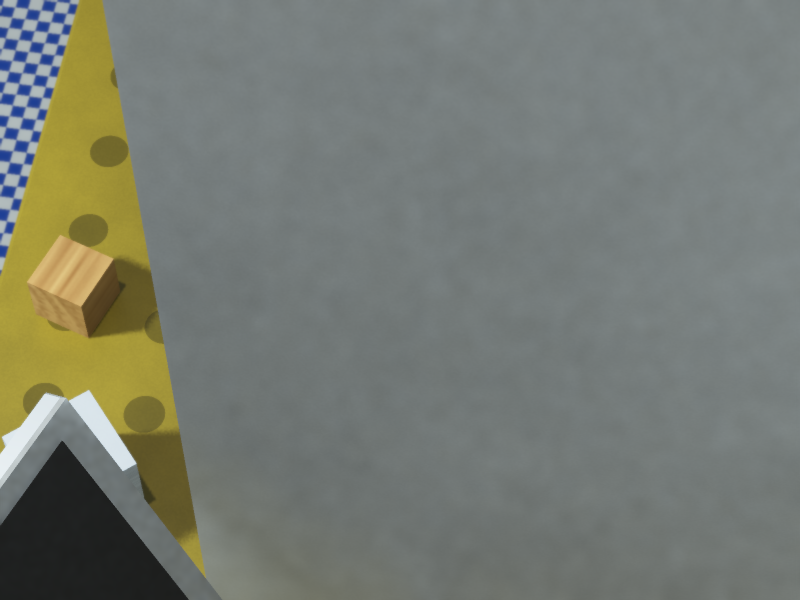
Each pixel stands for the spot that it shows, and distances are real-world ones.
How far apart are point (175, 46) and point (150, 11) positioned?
0.012 metres

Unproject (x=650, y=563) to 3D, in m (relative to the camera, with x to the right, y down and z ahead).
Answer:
(0.077, 0.081, 0.627)

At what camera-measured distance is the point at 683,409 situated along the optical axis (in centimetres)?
54.1

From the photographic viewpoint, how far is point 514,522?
61.4cm

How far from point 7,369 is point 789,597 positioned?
31.3 cm

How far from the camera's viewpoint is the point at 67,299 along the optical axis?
2.505 feet

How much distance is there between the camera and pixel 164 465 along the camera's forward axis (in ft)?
2.476

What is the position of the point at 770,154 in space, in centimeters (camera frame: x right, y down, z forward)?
(8.0, -3.1, 43.9)

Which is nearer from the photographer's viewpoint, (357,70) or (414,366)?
(357,70)

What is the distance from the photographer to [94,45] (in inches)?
33.68

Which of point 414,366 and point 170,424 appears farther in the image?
point 170,424

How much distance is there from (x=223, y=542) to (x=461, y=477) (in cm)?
10.1

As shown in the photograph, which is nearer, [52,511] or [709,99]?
[709,99]

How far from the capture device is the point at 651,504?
1.941 ft

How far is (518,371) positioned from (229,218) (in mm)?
94

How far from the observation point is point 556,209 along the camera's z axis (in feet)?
1.535

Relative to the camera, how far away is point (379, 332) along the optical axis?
527 millimetres

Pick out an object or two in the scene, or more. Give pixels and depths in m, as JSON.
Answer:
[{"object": "cube", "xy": [74, 286], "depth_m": 0.767}]
